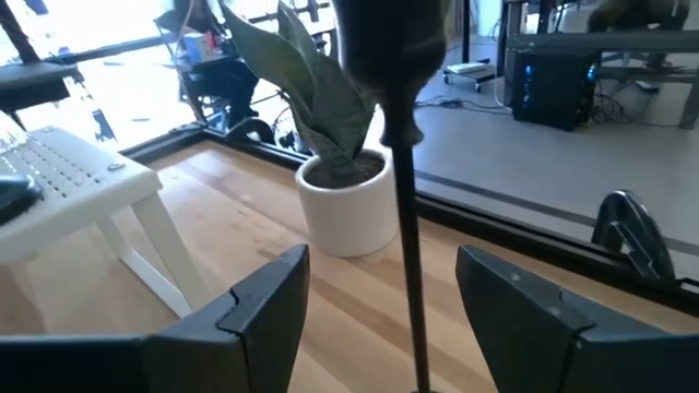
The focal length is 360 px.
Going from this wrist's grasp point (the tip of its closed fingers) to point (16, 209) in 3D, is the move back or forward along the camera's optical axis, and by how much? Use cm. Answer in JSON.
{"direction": "forward", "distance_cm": 5.7}

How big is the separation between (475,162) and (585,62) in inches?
40.73

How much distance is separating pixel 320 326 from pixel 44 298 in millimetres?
301

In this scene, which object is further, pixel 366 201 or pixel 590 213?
pixel 590 213

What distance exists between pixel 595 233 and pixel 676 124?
2825 millimetres

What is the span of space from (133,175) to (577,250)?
325 millimetres

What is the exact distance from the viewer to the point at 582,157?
215.2 centimetres

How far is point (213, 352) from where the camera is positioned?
1.86 inches

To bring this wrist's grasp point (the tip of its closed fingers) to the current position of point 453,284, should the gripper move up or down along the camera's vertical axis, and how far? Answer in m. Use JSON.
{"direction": "down", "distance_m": 0.054}

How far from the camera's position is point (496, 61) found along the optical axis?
382.0cm

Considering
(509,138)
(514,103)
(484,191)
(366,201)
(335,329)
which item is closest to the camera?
(335,329)

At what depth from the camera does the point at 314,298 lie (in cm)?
30.7

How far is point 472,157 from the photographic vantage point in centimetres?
234.6

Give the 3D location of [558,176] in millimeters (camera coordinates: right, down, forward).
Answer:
(1157, -124, 2012)

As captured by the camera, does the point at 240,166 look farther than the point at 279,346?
Yes

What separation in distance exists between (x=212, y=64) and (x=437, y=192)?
191.3 centimetres

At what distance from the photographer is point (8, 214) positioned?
6.38 inches

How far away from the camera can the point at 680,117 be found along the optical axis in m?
2.364

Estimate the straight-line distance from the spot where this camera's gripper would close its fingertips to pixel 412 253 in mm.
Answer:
7

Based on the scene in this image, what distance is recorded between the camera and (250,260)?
14.37 inches

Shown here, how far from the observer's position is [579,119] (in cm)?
254.2

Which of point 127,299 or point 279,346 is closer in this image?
point 279,346

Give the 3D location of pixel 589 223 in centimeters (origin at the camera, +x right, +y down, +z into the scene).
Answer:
(108.2, 11.8, 163.1)

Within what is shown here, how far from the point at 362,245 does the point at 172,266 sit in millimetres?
169

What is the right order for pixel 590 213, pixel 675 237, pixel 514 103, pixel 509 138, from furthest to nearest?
pixel 514 103 > pixel 509 138 > pixel 590 213 > pixel 675 237

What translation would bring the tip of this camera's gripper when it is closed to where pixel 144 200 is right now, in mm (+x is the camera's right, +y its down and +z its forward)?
(-128, -17, 86)

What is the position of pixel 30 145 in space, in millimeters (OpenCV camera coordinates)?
(-254, -41, 272)
